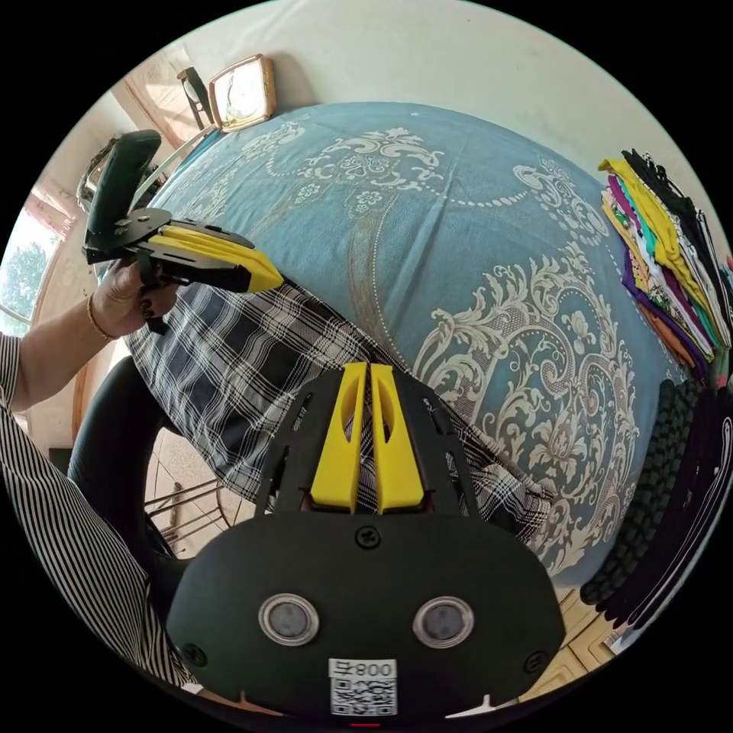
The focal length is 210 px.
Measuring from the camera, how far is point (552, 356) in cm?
23.2

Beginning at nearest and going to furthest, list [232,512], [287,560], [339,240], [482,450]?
1. [287,560]
2. [482,450]
3. [339,240]
4. [232,512]

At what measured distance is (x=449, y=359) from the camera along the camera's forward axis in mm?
250

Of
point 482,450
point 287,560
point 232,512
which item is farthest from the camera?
point 232,512

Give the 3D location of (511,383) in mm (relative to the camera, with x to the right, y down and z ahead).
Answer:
(190, 11, 235)

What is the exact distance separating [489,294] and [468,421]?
17.6cm

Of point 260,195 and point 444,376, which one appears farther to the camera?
point 260,195

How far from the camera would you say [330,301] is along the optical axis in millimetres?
280

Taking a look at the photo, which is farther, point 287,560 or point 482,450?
point 482,450

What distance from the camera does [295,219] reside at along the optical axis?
0.32 meters

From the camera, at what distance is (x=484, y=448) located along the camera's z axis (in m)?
0.22

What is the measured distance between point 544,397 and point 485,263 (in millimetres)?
209

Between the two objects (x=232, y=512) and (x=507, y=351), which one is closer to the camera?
(x=507, y=351)

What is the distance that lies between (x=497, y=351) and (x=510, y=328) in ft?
0.13

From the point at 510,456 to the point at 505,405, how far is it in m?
0.07

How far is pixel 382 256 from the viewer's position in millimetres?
282

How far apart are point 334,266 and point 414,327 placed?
0.486 ft

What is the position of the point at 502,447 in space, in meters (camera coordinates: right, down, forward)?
(0.173, 0.091, 0.225)

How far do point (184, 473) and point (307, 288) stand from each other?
61.36 inches

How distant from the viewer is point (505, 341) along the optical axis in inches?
9.55

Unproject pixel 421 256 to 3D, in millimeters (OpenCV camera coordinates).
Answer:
(83, -171, 275)

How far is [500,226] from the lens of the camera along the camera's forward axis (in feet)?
0.88

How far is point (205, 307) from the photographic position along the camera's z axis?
0.955 ft
